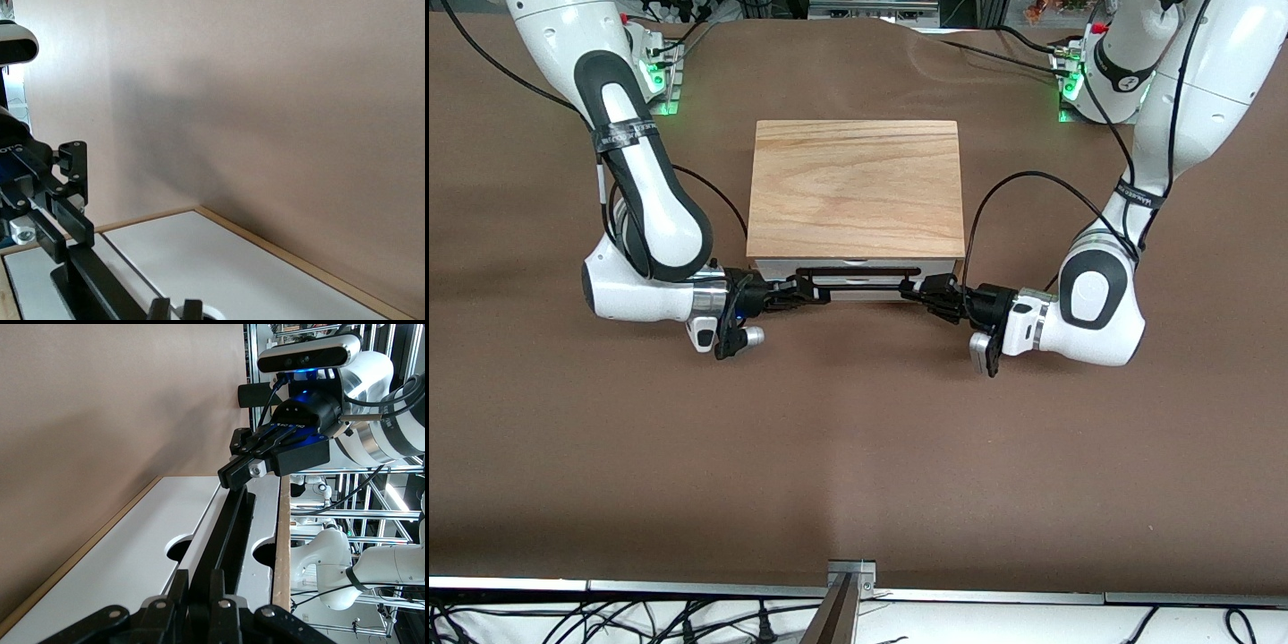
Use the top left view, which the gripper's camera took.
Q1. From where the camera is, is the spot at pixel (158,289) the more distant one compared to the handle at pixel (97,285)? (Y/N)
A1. Y

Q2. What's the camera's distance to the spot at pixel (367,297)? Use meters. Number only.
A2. 0.237

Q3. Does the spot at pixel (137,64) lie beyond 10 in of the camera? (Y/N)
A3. Y

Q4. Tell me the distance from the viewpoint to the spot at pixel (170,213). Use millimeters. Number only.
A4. 374

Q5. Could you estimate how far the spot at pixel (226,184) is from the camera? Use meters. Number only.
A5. 0.357

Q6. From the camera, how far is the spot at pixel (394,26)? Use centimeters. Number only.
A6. 20.7

